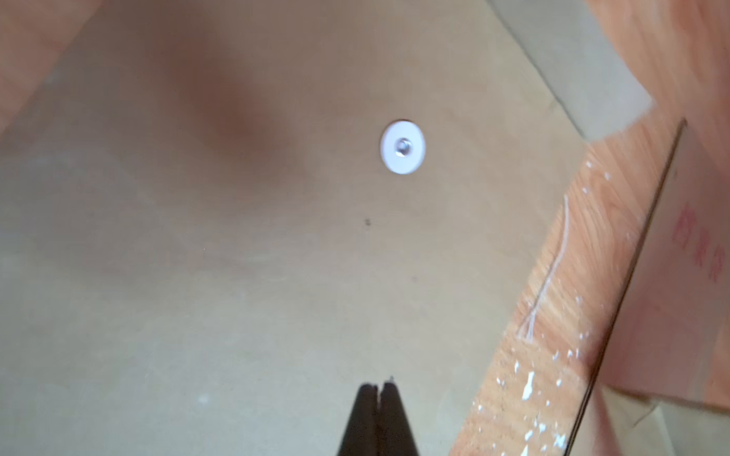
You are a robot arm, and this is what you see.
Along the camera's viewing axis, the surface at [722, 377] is 450 mm out.
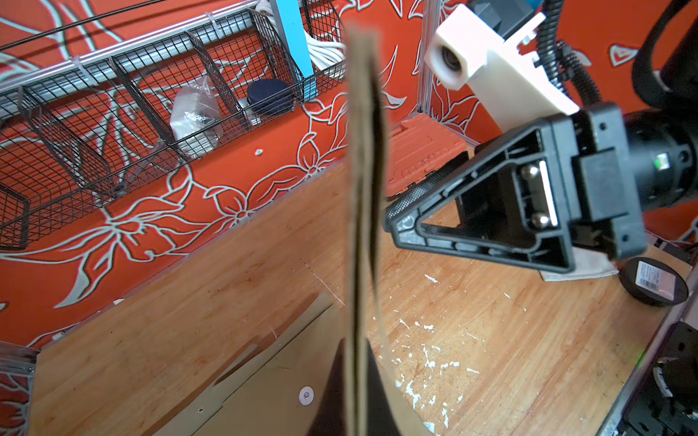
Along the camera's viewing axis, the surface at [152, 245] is 576 mm out.
